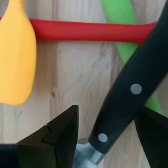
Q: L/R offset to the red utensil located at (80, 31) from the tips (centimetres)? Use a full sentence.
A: Laterally, the red utensil located at (80, 31) lies away from the gripper tips by 1.7 centimetres to the left.
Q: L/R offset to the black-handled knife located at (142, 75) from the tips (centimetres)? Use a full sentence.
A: Laterally, the black-handled knife located at (142, 75) lies away from the gripper tips by 1.5 centimetres to the right.
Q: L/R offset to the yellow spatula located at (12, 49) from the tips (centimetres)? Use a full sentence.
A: Laterally, the yellow spatula located at (12, 49) lies away from the gripper tips by 6.2 centimetres to the left.
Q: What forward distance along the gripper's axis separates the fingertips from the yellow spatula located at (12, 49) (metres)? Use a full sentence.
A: For the fingertips to be even with the yellow spatula located at (12, 49), the arm must advance 0.008 metres.
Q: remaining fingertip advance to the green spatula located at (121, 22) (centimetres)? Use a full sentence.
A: For the fingertips to be even with the green spatula located at (121, 22), the arm must advance 0.7 centimetres.
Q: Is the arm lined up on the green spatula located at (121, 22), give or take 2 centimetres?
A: no
